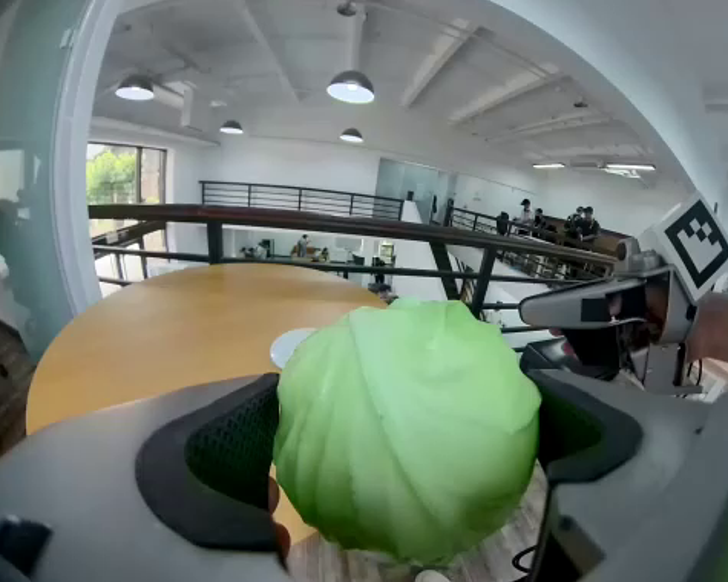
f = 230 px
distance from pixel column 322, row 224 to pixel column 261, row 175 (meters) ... 6.47
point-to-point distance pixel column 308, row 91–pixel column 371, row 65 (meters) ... 1.88
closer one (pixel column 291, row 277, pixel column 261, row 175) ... pixel column 291, row 277
